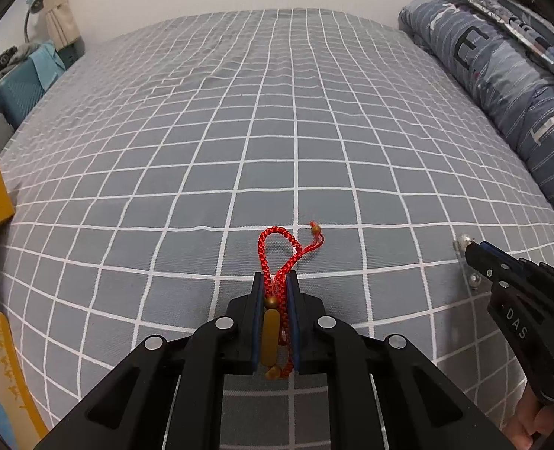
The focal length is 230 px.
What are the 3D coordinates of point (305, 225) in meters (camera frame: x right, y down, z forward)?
(0.020, 0.000, 0.164)

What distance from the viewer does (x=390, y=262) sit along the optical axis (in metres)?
0.148

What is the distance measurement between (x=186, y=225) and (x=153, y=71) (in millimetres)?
455

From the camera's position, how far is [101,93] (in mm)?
342

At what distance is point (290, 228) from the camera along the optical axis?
16.2 cm

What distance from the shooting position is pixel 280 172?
0.194 m

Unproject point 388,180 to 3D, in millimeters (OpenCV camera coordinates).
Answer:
(106, -42, 195)

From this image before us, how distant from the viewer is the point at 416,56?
1.502 ft

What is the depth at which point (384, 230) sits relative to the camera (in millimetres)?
163

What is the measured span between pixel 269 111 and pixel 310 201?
149 millimetres

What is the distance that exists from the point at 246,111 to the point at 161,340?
0.262m

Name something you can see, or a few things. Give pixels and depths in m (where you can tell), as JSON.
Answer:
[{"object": "red braided cord bracelet", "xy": [276, 250]}, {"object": "rolled blue patterned duvet", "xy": [499, 86]}, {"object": "grey checked bedsheet", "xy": [239, 131], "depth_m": 0.229}]

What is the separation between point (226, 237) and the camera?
0.157 metres

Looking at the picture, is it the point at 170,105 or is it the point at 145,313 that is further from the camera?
the point at 170,105

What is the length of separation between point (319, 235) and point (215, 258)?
0.238 feet

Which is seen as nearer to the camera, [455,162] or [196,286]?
[196,286]

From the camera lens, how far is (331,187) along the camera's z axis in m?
0.186

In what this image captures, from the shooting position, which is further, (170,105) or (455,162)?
(170,105)
